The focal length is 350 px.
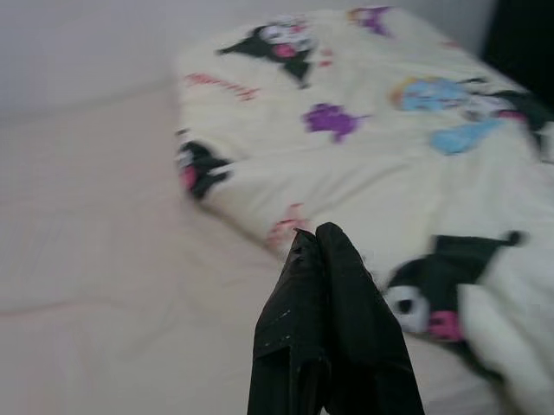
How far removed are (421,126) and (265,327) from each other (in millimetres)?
577

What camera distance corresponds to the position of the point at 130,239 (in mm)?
516

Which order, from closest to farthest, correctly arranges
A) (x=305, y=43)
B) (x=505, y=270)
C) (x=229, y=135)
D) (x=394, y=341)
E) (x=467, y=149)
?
(x=394, y=341) → (x=505, y=270) → (x=467, y=149) → (x=229, y=135) → (x=305, y=43)

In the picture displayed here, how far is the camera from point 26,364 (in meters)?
0.404

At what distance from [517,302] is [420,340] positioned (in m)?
0.107

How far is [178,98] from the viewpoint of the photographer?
0.688 metres

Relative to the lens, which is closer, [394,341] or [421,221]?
[394,341]

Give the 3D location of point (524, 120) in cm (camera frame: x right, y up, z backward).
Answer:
(38.6, 13.9, -55.9)

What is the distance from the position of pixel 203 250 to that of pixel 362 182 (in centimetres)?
23.2

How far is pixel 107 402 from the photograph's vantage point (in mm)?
373

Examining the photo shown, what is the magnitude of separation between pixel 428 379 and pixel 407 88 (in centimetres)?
50.6

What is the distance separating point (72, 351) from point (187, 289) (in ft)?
0.478

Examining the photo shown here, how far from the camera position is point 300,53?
0.751 meters

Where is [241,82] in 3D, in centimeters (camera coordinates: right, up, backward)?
(-7.7, 24.7, -69.8)

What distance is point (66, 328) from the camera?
43.1 cm

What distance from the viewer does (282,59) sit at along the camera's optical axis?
740mm

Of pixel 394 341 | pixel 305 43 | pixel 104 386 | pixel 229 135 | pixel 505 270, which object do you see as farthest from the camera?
pixel 305 43

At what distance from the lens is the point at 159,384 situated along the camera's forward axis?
1.251 ft

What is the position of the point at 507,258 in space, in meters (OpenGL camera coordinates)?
(0.216, -0.049, -0.335)

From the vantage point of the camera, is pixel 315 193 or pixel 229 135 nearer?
pixel 315 193

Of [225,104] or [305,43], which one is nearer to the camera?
[225,104]

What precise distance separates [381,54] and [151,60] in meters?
0.527

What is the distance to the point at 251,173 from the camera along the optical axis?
0.462m
